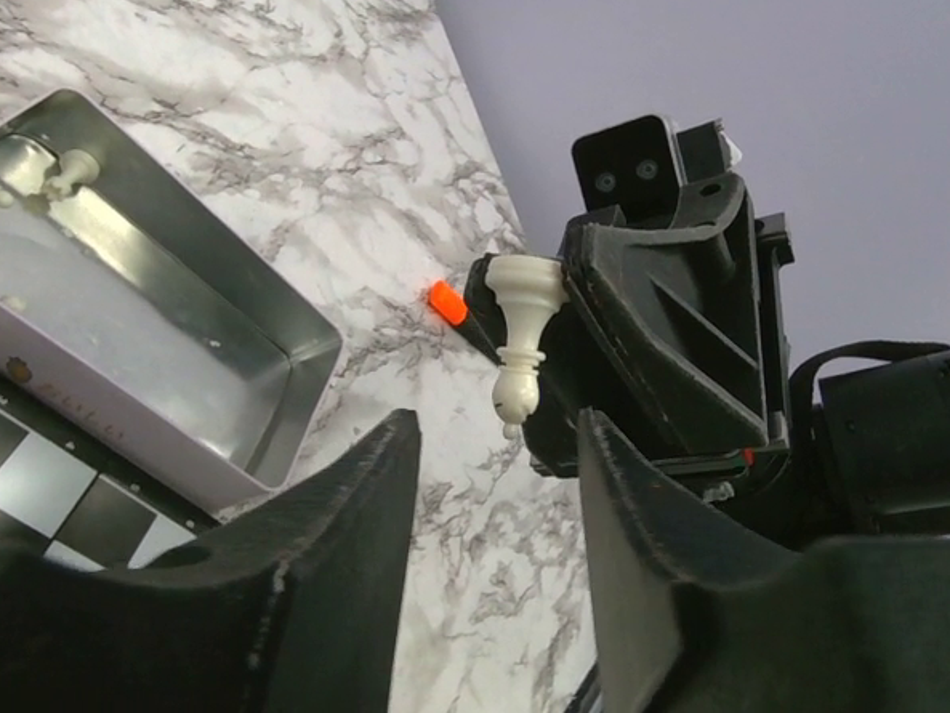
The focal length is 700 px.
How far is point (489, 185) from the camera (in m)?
0.772
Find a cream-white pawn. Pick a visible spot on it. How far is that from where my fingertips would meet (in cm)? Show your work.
Where the fingertips would meet: pixel (496, 424), depth ≈ 14.9 cm
Cream-white pawn: pixel (521, 276), depth ≈ 14.6 cm
Ahead = object depth - fingertip depth = 14.6 - 14.9 = -0.3 cm
Right of the fingertips ≈ 0.5 cm
Down from the fingertips ≈ -3.1 cm
Total distance = √(ahead² + right² + down²) = √((-0.3)² + 0.5² + (-3.1)²) = 3.2 cm
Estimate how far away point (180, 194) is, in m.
0.357
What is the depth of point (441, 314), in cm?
60.4
